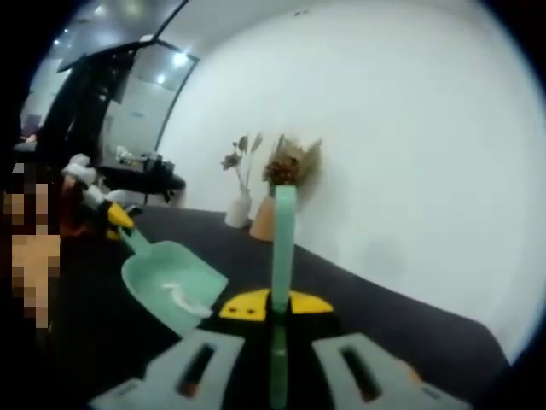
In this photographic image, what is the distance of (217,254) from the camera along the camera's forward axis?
366 mm

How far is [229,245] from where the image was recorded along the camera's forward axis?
0.436 metres

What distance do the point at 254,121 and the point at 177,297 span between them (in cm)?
84.4

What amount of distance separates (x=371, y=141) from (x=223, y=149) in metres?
0.769

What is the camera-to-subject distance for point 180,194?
3.996 feet

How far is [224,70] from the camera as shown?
1.132 m

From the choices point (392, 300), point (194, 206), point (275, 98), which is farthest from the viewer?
point (194, 206)

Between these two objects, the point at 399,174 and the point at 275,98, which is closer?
the point at 399,174

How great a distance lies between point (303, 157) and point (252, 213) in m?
0.344

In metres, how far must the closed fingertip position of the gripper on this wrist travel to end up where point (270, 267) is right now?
0.281

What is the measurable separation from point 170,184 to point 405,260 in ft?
4.410

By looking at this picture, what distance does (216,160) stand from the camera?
3.228 ft

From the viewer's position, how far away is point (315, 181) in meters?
0.621

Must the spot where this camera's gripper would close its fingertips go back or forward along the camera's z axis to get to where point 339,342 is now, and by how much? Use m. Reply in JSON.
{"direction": "back", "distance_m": 0.078}

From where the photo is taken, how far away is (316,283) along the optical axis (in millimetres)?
382

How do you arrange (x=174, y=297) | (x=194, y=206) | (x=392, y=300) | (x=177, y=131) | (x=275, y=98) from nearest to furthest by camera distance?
(x=174, y=297)
(x=392, y=300)
(x=275, y=98)
(x=194, y=206)
(x=177, y=131)

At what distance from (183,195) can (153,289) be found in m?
1.157

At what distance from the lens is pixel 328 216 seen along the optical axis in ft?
1.919

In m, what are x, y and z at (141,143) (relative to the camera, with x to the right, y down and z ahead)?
(-1.741, -0.776, 1.652)

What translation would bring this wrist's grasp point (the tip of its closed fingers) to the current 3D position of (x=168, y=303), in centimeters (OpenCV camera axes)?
(-15.4, 7.0, 4.4)

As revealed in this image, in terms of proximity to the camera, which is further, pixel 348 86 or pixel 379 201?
pixel 348 86

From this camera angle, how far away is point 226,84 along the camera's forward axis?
1.064 meters

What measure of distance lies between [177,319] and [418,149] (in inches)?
27.00

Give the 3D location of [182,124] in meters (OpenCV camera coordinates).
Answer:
(-0.927, -0.779, 1.406)

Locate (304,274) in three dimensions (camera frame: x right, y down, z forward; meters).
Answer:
(0.058, 0.166, 0.409)

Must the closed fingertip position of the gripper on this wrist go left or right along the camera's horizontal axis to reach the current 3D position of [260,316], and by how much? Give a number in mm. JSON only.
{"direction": "left", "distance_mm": 20}

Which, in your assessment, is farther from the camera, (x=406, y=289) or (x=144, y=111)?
(x=144, y=111)
